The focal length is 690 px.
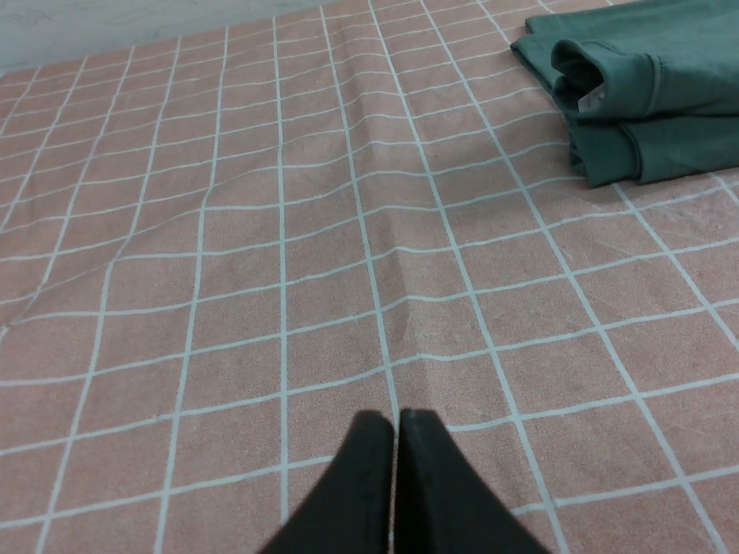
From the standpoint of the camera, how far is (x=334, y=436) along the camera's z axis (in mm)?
286

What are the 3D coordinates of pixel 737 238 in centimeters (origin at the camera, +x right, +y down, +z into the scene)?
(17.7, -1.8, 33.4)

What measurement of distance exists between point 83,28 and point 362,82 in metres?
0.34

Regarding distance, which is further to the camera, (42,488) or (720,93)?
(720,93)

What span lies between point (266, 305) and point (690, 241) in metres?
0.21

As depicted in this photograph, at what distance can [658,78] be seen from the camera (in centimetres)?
34.7

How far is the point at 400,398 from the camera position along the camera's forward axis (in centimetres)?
29.2

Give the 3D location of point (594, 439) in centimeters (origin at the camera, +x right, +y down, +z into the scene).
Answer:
(8.5, 6.2, 26.2)

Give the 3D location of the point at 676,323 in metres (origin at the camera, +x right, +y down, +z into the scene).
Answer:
(0.133, 0.020, 0.299)

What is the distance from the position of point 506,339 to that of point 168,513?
0.16 metres

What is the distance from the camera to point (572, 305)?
1.045ft

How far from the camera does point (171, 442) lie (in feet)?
0.99

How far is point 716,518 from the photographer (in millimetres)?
231

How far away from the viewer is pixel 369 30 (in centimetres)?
62.3

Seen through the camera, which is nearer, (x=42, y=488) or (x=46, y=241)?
(x=42, y=488)

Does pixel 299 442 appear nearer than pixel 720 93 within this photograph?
Yes

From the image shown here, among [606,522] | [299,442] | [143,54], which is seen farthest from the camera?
[143,54]

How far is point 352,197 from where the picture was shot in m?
0.42

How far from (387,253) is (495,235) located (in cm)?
5.8

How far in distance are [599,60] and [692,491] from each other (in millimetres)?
218

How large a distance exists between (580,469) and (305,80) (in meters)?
0.42

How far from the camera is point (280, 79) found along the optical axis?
58.6cm

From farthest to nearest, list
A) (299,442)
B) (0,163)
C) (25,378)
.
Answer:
1. (0,163)
2. (25,378)
3. (299,442)
